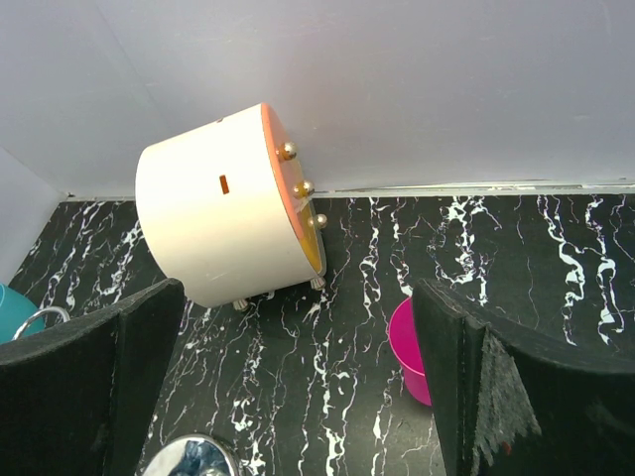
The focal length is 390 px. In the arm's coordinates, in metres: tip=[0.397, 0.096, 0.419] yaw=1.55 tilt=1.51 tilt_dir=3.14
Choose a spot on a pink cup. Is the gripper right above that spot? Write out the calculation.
Pink cup: at (402, 334)
Going straight down, the gripper lands at: (393, 443)
Error right in the image ≈ 0.031 m
Error up in the image ≈ 0.079 m
Image right, in the arm's axes = (cos(yaw), sin(yaw)) = (cos(1.55), sin(1.55)) = (0.021, 1.000)
Image up, in the arm's axes = (-sin(yaw), cos(yaw)) = (-1.000, 0.021)
Move = error right * image right + error up * image up = 0.031 * (0.021, 1.000) + 0.079 * (-1.000, 0.021) = (-0.078, 0.033) m
Goal = tip + move = (0.397, 0.096) + (-0.078, 0.033) = (0.319, 0.129) m
Distance to move = sqrt((-0.078)^2 + 0.033^2) = 0.085 m
Lined up (within 0.02 m)? 0.085 >= 0.02, so no
